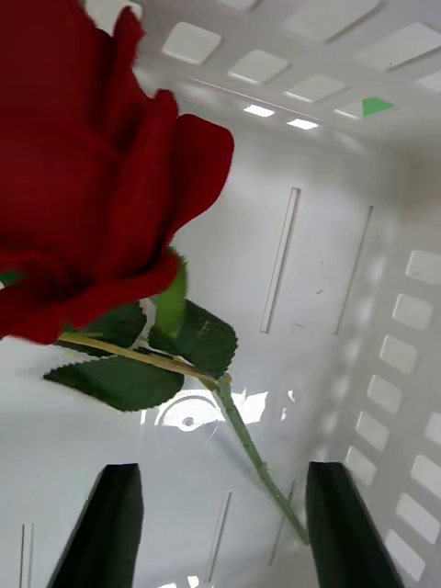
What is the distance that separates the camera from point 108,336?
15.0 centimetres

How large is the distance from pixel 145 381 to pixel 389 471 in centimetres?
14.9

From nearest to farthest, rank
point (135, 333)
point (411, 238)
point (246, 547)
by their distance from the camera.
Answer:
point (135, 333) → point (411, 238) → point (246, 547)

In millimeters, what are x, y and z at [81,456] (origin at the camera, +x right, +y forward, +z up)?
(-65, 173, -78)

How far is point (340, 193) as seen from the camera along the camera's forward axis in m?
0.18

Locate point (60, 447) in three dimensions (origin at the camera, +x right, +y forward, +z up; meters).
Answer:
(-0.073, 0.168, -0.072)

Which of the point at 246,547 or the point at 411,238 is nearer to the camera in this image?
the point at 411,238

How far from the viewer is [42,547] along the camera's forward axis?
18.0 centimetres

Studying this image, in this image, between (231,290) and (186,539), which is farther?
(186,539)

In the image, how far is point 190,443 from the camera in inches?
7.60

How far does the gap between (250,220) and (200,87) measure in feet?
0.19

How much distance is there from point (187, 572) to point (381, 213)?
0.798ft

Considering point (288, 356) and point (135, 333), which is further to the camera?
point (288, 356)

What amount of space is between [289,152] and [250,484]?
7.43 inches

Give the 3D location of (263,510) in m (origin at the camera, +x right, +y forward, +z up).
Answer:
(0.030, 0.229, -0.138)

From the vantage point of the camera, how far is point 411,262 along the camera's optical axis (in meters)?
0.20

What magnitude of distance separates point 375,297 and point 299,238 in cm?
6.7

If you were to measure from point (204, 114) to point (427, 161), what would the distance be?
0.12 metres

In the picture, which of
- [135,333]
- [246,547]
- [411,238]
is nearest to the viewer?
[135,333]

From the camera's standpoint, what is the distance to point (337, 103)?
0.467 feet

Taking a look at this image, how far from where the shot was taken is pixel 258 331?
190 millimetres

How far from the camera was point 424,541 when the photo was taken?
182mm

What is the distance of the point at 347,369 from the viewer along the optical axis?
0.22 meters
